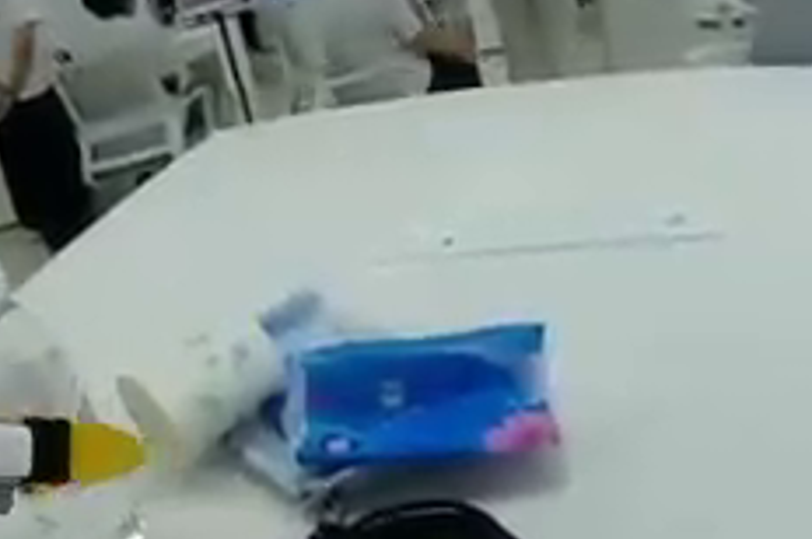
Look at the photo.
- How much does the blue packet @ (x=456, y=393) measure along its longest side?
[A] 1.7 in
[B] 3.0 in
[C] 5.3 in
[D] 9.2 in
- C
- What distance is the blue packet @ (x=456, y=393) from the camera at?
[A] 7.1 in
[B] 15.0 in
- B
